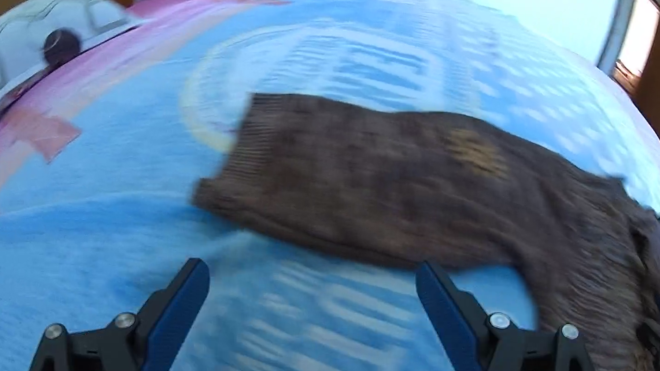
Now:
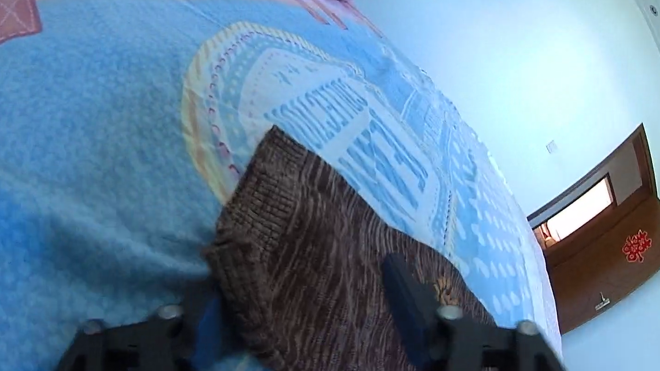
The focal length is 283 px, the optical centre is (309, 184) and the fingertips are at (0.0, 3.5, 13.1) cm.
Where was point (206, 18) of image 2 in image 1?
[185, 61]
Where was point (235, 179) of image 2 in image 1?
[232, 136]
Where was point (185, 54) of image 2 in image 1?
[177, 89]
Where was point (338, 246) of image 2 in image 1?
[325, 140]
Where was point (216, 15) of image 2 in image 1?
[192, 54]
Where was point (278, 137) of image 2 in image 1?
[257, 98]
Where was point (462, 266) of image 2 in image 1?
[495, 117]
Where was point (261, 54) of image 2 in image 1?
[235, 57]
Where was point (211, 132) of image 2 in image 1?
[208, 120]
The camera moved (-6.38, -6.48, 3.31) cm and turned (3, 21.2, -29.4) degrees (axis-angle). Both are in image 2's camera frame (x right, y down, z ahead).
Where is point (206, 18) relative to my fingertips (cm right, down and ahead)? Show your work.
In image 1: (185, 61)
Lens distortion: too large to triangulate
Estimated depth ≈ 20.6 cm
Right of the camera ≈ -9.0 cm
Down from the camera ≈ -14.7 cm
From the fingertips = (right, down, depth) - fingertips = (-9.0, -14.7, 20.6) - (0.0, 3.5, 13.1) = (-9.0, -18.2, 7.5) cm
Between the fingers? no
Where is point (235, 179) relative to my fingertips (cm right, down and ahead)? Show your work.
In image 1: (232, 136)
Lens distortion: small
Corrected for the turn = (232, 136) rotated by (-3, -21.2, 29.4) degrees = (146, 78)
Parallax in y = 78 - 179 = -101 px
Pixels from centre = 78 - 184 = -106 px
Depth = (focal length × move down - pixels from centre × move ahead) / parallax = (283 × (-6.48) - (-106) × 3.31) / (-101) = (-1833.84 - (-350.86)) / (-101) = -1482.98 / (-101) = 14.7 cm
Right of the camera = (x - centre x) × depth / focal length = (235 - 309) × 14.7 / 283 = -3.8 cm
Down from the camera = (y - centre y) × depth / focal length = (179 - 184) × 14.7 / 283 = -0.3 cm
From the fingertips = (right, down, depth) - fingertips = (-3.8, -0.3, 14.7) - (0.0, 3.5, 13.1) = (-3.8, -3.8, 1.6) cm
Between the fingers? no
